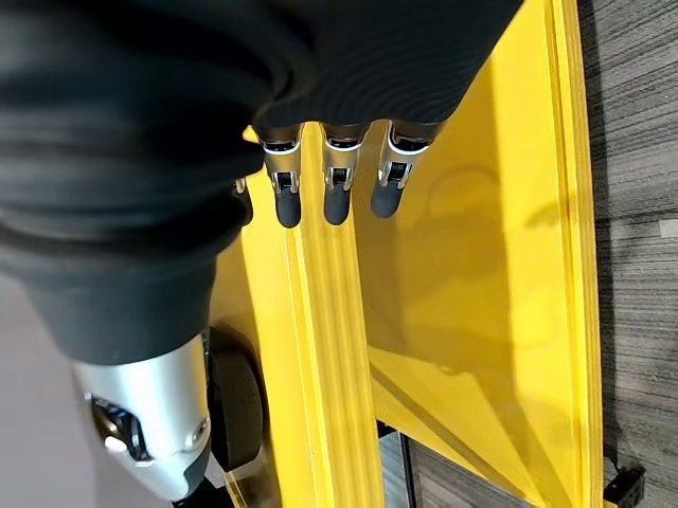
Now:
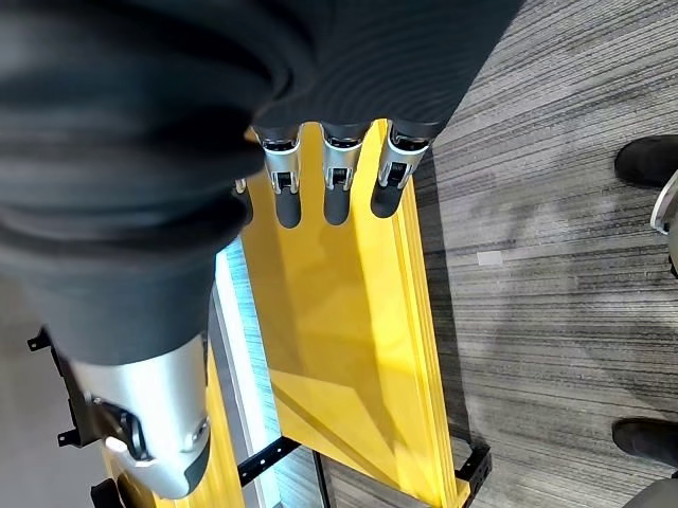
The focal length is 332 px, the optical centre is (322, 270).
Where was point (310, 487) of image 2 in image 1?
[395, 481]
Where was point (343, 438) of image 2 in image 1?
[454, 432]
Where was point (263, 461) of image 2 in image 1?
hidden
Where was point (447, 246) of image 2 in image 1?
[614, 212]
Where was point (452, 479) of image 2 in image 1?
[600, 499]
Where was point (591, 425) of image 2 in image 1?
out of view
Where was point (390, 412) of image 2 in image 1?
[526, 408]
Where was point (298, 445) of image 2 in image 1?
[391, 431]
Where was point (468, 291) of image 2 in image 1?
[640, 271]
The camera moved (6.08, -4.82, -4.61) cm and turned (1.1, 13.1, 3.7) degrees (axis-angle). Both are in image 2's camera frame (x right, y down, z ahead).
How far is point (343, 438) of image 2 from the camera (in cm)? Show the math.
Match in image 1: (454, 432)
Lens distortion: small
Corrected for the turn = (454, 432) rotated by (-1.1, -13.1, -3.7) degrees = (382, 423)
Parallax in x = 382 − 343 = 39 px
Pixels from centre = 382 − 322 = 60 px
Depth = (focal length × move right − pixels from centre × move ahead) / parallax = (332 × 6.08 − 60 × (-4.61)) / 39 = (2018.56 − (-276.6)) / 39 = 2295.16 / 39 = 58.9 cm
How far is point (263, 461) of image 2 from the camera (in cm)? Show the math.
Match in image 1: hidden, so can't triangulate
Depth by eye ≈ 68.6 cm
